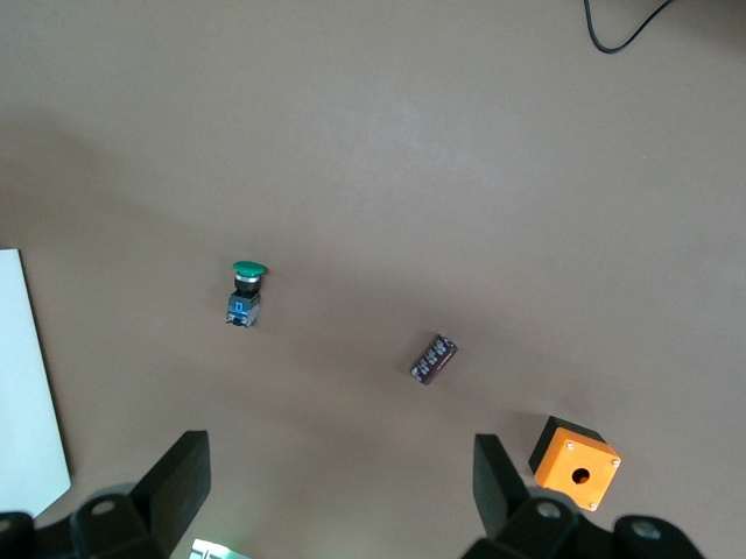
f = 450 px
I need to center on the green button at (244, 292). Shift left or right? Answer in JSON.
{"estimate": "left"}
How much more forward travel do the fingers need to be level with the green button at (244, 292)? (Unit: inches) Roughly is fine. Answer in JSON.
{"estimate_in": 16}
